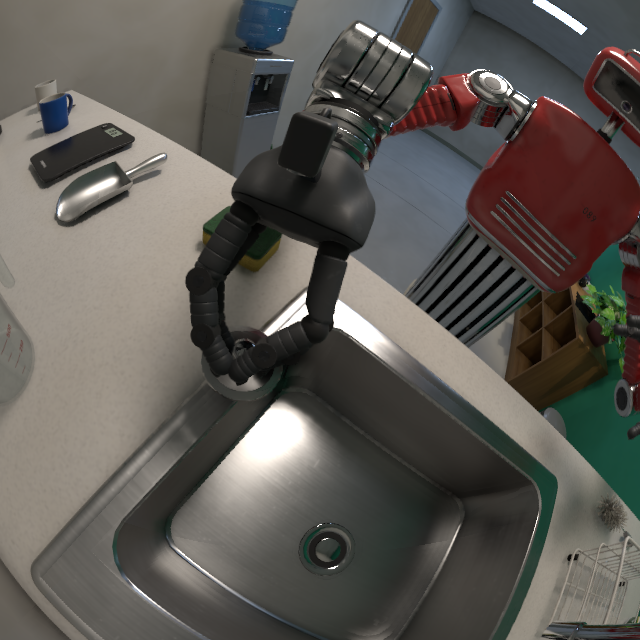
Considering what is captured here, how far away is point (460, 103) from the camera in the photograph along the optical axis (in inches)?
15.45

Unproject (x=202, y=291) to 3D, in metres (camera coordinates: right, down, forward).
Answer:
(-0.071, -0.017, 0.169)

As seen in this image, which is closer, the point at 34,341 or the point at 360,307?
the point at 34,341

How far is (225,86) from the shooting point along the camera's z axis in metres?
1.15

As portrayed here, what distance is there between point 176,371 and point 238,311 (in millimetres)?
103

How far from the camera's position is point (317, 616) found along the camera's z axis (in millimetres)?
288

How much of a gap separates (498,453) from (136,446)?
1.470 ft

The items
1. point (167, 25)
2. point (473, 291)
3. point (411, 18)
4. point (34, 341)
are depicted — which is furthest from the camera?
point (411, 18)

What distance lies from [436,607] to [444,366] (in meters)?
0.42

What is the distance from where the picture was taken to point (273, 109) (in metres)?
1.35

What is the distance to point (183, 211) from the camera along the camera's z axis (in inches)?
15.89

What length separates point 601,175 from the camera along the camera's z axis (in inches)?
12.80

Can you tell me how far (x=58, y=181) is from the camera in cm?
36.1

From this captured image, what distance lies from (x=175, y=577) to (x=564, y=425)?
5.829 ft

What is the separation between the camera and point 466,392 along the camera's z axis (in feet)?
1.25

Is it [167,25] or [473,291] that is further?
[167,25]

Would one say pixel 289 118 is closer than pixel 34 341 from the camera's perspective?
No

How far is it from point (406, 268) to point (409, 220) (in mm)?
646

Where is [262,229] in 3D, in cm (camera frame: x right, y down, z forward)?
(-4.1, -6.5, 20.4)

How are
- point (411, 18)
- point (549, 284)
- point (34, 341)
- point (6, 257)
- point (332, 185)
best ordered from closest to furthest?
point (332, 185)
point (34, 341)
point (6, 257)
point (549, 284)
point (411, 18)

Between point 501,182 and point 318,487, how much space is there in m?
0.65

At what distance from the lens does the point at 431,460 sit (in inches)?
16.95

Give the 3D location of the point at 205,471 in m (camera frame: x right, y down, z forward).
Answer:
(-0.162, 0.214, 0.361)
